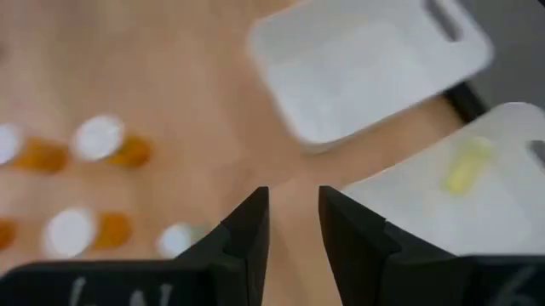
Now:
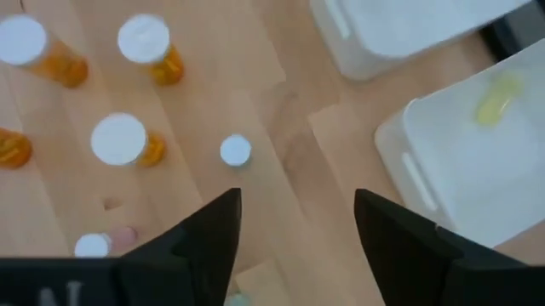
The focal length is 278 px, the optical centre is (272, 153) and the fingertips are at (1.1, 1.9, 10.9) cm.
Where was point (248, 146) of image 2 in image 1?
[188, 235]
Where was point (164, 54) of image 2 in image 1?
[116, 150]
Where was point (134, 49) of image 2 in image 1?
[91, 146]
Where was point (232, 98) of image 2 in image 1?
[192, 177]
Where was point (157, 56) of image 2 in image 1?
[109, 152]
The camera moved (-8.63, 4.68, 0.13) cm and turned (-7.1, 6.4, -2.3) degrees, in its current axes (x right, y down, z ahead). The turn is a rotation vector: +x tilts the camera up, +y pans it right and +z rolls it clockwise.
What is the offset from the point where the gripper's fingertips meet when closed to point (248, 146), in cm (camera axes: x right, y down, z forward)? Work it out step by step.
In image 1: (188, 235)
Lens distortion: small
Corrected for the turn = (188, 235) rotated by (7.1, -6.4, 2.3) degrees = (153, 197)
Parallax in x = 153 - 248 = -95 px
Pixels from centre = 153 - 272 = -119 px
Depth = (focal length * move right - pixels from centre * move ahead) / parallax = (278 * (-8.63) - (-119) * 0.13) / (-95) = (-2399.14 - (-15.47)) / (-95) = -2383.67 / (-95) = 25.1 cm
Right of the camera = (x - centre x) * depth / focal length = (248 - 272) * 25.1 / 278 = -2.2 cm
Down from the camera = (y - centre y) * depth / focal length = (146 - 153) * 25.1 / 278 = -0.6 cm
Offset = (right, down, depth) - fingertips = (-2.2, -0.6, 25.1) - (1.1, 1.9, 10.9) = (-3.3, -2.5, 14.2) cm
If I closed now, would that point be between the fingertips? no
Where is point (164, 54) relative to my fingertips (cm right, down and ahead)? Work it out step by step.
In image 1: (116, 150)
Lens distortion: small
Corrected for the turn = (116, 150) rotated by (7.1, -6.4, 2.3) degrees = (71, 106)
Parallax in x = 71 - 164 = -93 px
Pixels from centre = 71 - 272 = -201 px
Depth = (focal length * move right - pixels from centre * move ahead) / parallax = (278 * (-8.63) - (-201) * 0.13) / (-93) = (-2399.14 - (-26.13)) / (-93) = -2373.01 / (-93) = 25.5 cm
Right of the camera: about -10.0 cm
Down from the camera: about -9.2 cm
Offset = (right, down, depth) - fingertips = (-10.0, -9.2, 25.5) - (1.1, 1.9, 10.9) = (-11.1, -11.1, 14.6) cm
If I closed now, would that point be between the fingertips? no
